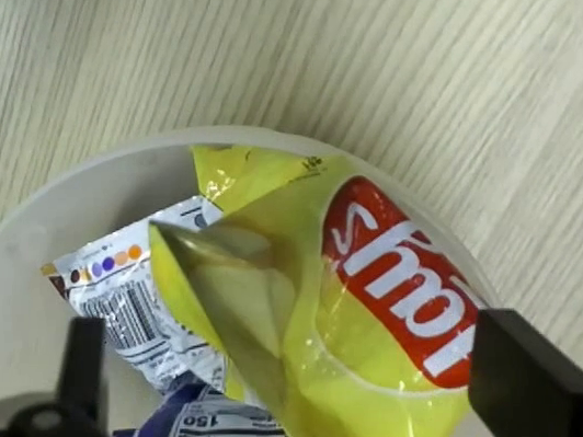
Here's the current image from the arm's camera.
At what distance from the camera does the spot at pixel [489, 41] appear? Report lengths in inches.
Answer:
Estimated at 12.5 in.
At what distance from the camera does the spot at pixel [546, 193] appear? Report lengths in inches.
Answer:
Estimated at 13.2 in.
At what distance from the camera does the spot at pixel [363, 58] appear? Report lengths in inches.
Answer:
Estimated at 12.6 in.
